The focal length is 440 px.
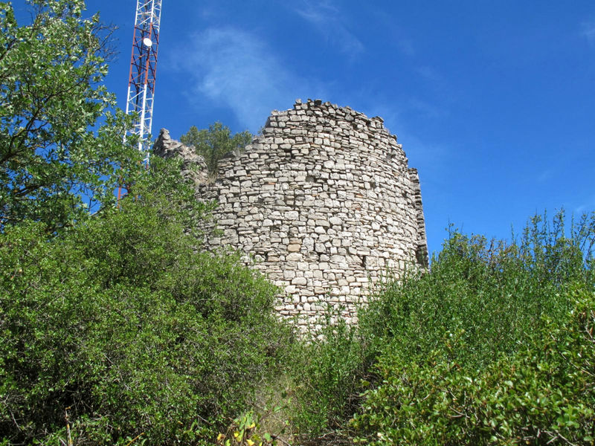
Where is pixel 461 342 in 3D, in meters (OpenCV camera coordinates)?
(1.84, 1.34, 4.91)

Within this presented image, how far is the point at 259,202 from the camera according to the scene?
849 centimetres

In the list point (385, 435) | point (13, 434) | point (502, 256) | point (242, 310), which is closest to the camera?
point (385, 435)

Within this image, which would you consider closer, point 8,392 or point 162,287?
point 8,392

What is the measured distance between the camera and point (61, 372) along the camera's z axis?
4.66 metres

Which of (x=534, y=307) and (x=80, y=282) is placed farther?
(x=534, y=307)

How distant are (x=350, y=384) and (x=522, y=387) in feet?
8.91

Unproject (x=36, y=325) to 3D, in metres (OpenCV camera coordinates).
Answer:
(-2.77, 1.09, 4.66)

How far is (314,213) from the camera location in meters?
8.41

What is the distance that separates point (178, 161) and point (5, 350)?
5228 millimetres

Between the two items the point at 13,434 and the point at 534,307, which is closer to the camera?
the point at 13,434

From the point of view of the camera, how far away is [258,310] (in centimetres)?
684

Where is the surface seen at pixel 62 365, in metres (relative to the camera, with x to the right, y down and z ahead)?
(-2.51, 1.52, 4.68)

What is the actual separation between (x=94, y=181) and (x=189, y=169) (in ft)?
8.75

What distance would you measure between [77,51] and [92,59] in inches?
18.7

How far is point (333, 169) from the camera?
8781mm

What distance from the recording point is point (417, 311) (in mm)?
6602

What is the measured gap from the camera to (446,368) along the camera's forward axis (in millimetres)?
4051

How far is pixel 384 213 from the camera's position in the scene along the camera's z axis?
9109 mm

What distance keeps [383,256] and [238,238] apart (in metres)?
2.89

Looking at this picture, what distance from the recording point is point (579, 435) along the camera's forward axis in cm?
300

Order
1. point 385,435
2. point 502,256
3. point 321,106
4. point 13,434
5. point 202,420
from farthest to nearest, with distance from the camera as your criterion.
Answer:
point 502,256
point 321,106
point 202,420
point 13,434
point 385,435

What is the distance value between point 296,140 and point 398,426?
6.04 meters
